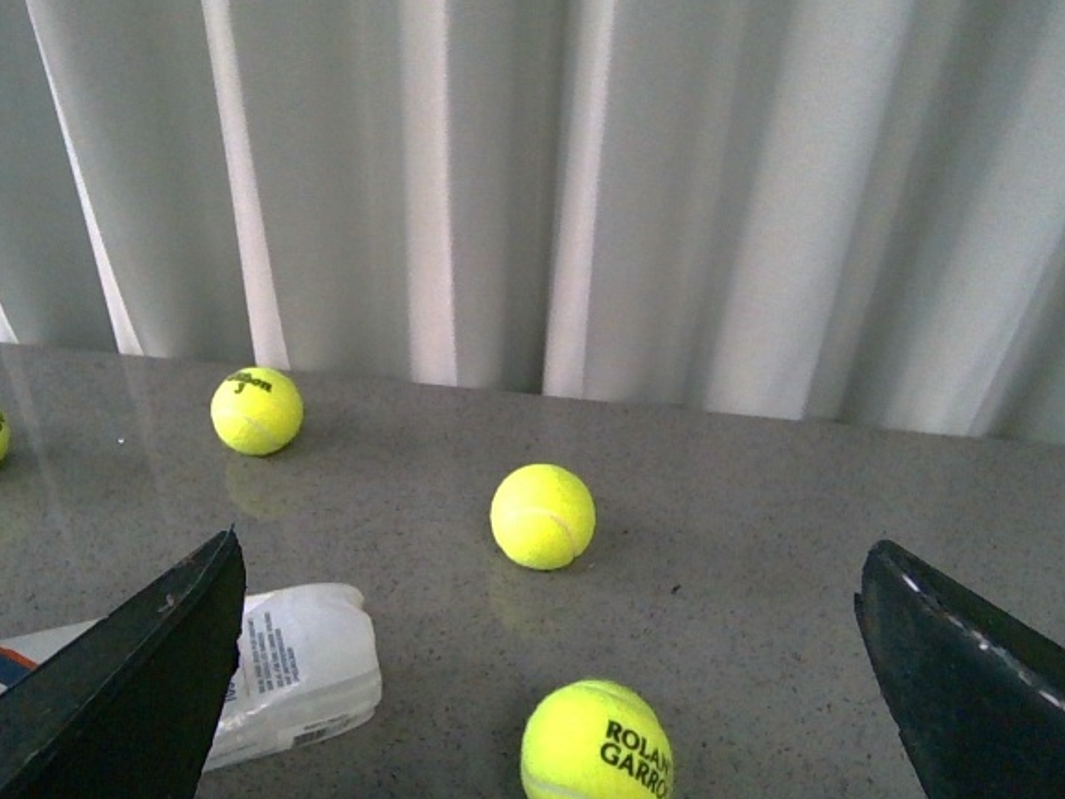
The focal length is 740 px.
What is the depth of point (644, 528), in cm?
52.5
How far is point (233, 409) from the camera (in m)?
0.55
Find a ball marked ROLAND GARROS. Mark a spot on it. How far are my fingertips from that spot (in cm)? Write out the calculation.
Where the fingertips would meet: pixel (537, 557), depth ≈ 10.0 cm
Ball marked ROLAND GARROS: pixel (596, 757), depth ≈ 30.0 cm
Ahead = object depth − fingertip depth = 30.0 − 10.0 = 20.0 cm
Right of the fingertips ≈ 4.0 cm
Down from the fingertips ≈ 12.7 cm
Total distance = √(ahead² + right² + down²) = √(20.0² + 4.0² + 12.7²) = 24.0 cm
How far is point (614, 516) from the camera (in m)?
0.53
